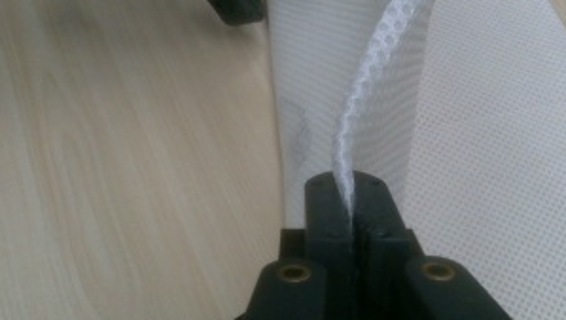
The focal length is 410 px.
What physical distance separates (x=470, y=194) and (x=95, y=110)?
0.231 m

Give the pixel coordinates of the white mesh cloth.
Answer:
(510, 141)

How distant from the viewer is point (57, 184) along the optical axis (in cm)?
23.9

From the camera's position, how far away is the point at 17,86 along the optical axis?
26.3 centimetres

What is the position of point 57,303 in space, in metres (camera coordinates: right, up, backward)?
(-0.117, -0.075, -0.216)

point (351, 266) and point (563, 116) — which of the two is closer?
point (351, 266)

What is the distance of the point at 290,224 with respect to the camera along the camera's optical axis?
0.230 meters

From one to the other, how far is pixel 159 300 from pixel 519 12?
0.985 feet

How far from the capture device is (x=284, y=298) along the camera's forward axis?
0.213 ft

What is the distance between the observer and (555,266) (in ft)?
0.723

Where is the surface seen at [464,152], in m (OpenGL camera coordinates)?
(0.111, 0.005, -0.246)

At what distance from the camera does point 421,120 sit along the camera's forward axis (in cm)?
25.5

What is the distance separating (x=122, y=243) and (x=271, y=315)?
188 mm

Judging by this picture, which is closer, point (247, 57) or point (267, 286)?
point (267, 286)

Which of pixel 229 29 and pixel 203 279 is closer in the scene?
pixel 203 279

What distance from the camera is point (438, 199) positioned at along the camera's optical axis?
0.773 ft

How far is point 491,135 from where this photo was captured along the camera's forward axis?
0.820 ft

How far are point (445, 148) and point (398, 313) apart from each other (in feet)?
0.640
